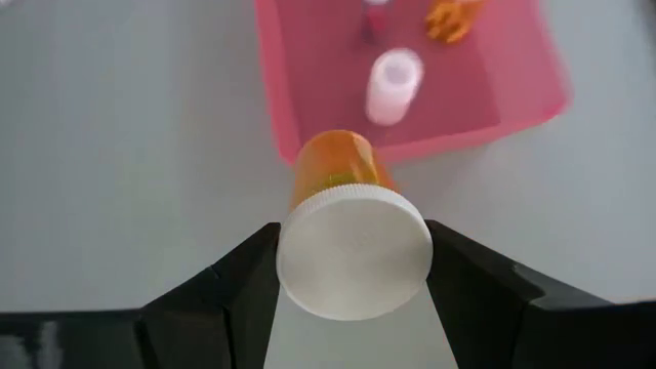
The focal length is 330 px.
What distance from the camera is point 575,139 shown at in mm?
258

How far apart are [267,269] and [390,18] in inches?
10.58

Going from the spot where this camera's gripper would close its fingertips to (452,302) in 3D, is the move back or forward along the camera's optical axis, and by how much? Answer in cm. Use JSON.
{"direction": "back", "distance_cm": 2.5}

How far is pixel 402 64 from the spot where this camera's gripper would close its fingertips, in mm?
146

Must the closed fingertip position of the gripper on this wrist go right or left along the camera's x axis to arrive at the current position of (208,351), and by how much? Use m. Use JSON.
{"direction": "left", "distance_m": 0.030}

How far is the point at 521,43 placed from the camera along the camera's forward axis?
22.9 centimetres

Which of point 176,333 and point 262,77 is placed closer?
point 176,333

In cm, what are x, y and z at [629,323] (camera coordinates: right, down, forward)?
(3.7, 1.7, 4.0)

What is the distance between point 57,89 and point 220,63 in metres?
0.152

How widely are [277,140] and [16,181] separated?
0.248m

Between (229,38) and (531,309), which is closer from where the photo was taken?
(531,309)

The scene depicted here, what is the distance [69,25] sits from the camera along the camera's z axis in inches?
12.17

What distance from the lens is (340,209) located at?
85mm

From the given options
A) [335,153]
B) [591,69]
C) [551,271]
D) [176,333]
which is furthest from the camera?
[591,69]

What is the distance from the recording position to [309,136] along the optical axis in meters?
0.273

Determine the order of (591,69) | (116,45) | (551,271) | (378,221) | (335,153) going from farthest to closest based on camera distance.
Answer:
(116,45)
(591,69)
(551,271)
(335,153)
(378,221)

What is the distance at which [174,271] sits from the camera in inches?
10.31

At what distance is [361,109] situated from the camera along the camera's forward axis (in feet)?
0.900

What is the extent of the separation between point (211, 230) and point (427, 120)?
0.195 metres

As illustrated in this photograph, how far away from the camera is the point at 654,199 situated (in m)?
0.246

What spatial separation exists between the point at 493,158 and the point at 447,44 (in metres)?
0.103

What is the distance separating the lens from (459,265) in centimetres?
7.9

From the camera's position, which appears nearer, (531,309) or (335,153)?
(531,309)

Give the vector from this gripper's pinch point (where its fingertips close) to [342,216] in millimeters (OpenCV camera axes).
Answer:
(-6, -10, -23)

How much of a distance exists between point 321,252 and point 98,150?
0.916 feet

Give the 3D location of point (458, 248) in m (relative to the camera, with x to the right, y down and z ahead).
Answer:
(0.032, 0.016, 0.082)

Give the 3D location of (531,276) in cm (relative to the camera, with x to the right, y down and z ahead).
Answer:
(4.2, 1.9, 6.7)
